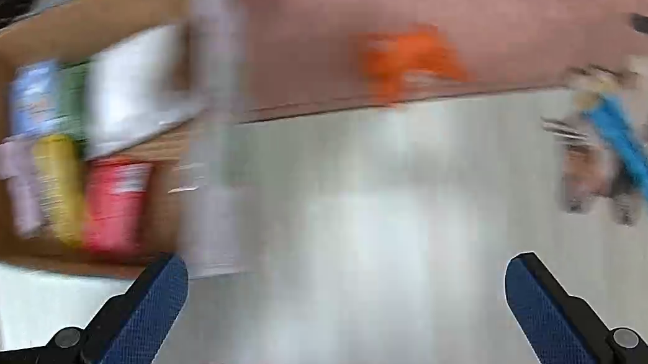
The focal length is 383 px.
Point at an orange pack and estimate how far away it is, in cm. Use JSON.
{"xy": [405, 63], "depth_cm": 34.0}
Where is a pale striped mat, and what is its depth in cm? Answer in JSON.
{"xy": [380, 190], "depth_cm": 33.9}
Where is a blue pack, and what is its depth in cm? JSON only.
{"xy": [634, 160], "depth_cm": 31.5}
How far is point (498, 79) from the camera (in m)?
0.359
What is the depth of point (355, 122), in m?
0.357
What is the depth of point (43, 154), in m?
0.297
